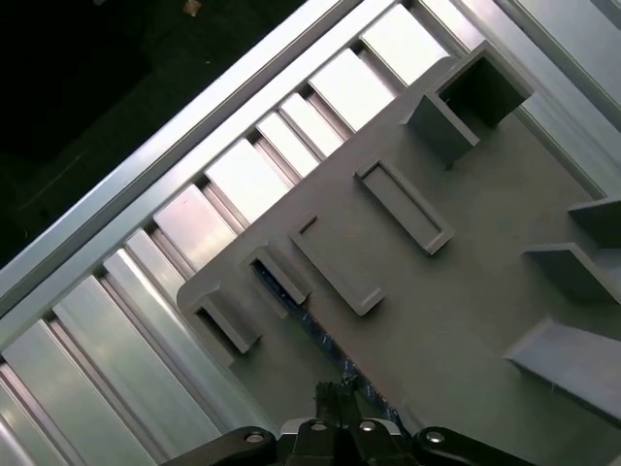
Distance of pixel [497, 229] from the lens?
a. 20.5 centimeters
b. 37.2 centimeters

a. 20.5 centimeters

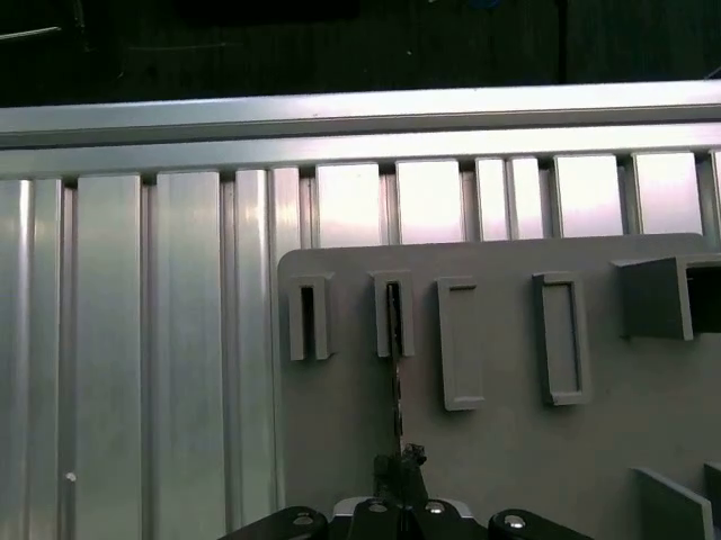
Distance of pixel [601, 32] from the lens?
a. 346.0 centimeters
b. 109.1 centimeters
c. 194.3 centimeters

b. 109.1 centimeters

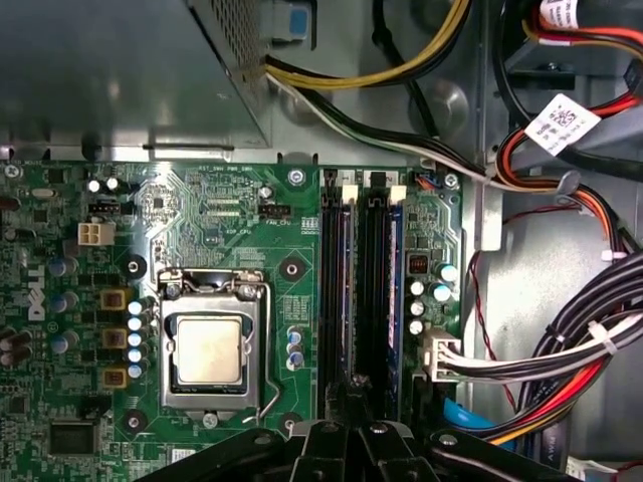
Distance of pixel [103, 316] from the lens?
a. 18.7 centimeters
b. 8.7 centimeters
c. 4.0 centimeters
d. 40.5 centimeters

a. 18.7 centimeters

